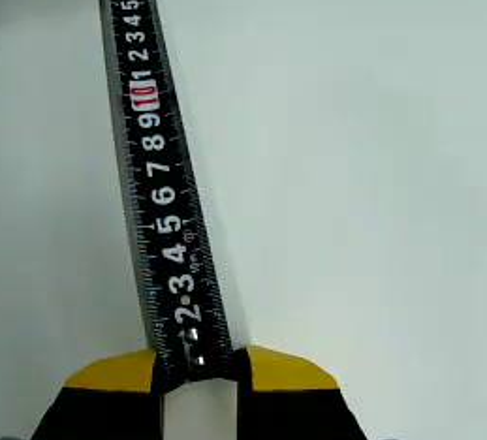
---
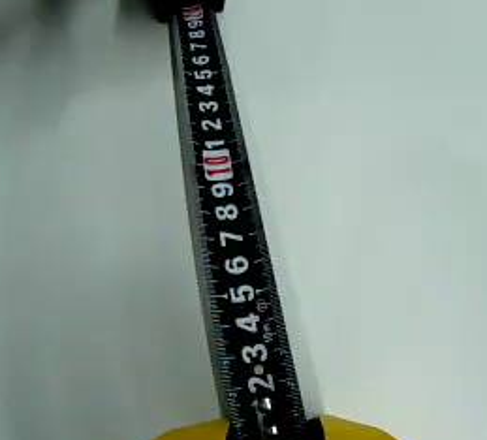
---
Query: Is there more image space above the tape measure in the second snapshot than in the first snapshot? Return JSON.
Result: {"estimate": "yes"}
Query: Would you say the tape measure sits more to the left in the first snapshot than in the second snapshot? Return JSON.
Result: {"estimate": "yes"}
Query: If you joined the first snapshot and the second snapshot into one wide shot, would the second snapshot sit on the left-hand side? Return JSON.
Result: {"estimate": "yes"}
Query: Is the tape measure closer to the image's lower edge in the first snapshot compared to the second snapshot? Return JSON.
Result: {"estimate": "no"}
